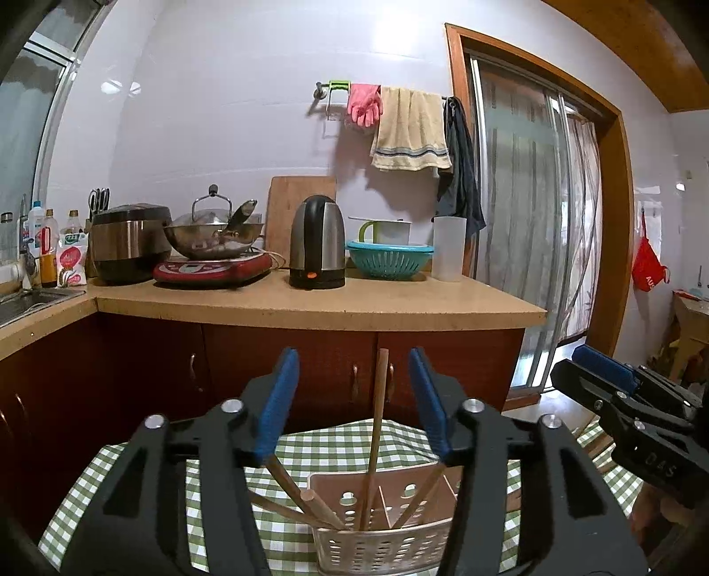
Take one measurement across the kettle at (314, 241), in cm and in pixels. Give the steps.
Real size ≈ 13.9 cm
Edges: (290, 241), (344, 241)
Apparent size = 344 − 290 = 54 px
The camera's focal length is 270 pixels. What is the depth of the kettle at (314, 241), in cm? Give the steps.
Depth = focal length × real size / apparent size = 270 × 13.9 / 54 = 69.5 cm
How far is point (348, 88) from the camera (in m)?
0.858
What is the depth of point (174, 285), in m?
0.633
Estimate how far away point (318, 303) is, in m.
0.557
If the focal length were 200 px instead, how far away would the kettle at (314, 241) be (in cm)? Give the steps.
Depth = focal length × real size / apparent size = 200 × 13.9 / 54 = 51.5 cm
